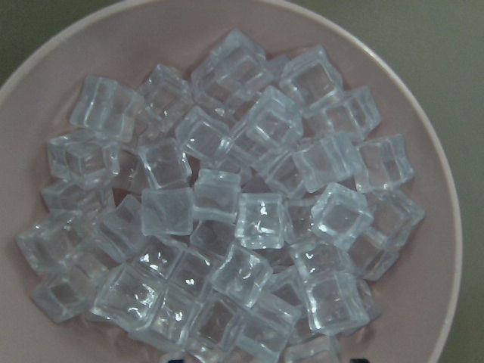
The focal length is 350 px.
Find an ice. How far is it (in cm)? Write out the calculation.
Pixel: (228, 204)
Edges: (213, 219), (219, 171)
Size in pixels = sqrt((219 - 213)^2 + (219 - 171)^2) = 48 px
Actual size ≈ 2.6 cm
Distance from the camera = focal length * actual size / size in pixels = 350 * 2.6 / 48 = 19.0 cm
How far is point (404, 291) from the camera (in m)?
0.182
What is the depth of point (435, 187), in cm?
17.0
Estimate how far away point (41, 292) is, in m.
0.160
